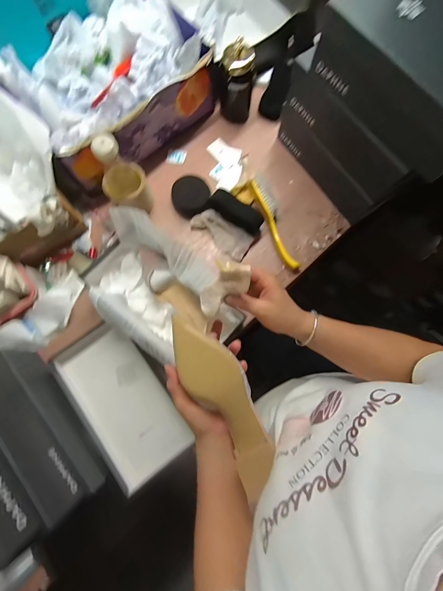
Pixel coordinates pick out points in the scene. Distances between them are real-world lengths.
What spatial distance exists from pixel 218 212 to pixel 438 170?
39.7cm

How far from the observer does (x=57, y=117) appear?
1.777 feet

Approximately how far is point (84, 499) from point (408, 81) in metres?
0.762

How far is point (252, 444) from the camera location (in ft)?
1.148

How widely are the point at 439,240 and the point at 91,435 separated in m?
1.385

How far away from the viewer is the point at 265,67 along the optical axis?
0.679 meters

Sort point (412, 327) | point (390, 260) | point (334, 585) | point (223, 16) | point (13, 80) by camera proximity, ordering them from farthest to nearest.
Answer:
point (412, 327) > point (390, 260) > point (223, 16) > point (13, 80) > point (334, 585)

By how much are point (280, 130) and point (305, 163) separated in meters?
0.100

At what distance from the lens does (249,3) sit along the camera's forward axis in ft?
2.272

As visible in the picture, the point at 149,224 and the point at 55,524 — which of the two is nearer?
the point at 55,524

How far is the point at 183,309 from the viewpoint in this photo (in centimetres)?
55.9

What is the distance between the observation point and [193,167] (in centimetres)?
64.1

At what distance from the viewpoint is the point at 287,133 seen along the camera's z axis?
62.3cm

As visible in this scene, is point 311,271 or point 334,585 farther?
point 311,271

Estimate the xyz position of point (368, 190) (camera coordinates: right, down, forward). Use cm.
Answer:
(29.7, -21.2, 53.8)

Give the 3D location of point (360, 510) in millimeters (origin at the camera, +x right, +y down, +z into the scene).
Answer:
(107, 166, 206)

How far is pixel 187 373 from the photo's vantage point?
13.37 inches

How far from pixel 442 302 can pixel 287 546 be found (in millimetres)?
1155

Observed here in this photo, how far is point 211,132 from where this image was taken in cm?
66.7

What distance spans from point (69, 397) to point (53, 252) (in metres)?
0.312

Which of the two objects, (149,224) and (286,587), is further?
(149,224)

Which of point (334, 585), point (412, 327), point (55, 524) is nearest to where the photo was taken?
point (334, 585)

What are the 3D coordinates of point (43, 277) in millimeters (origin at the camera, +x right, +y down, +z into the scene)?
(-398, -40, 595)
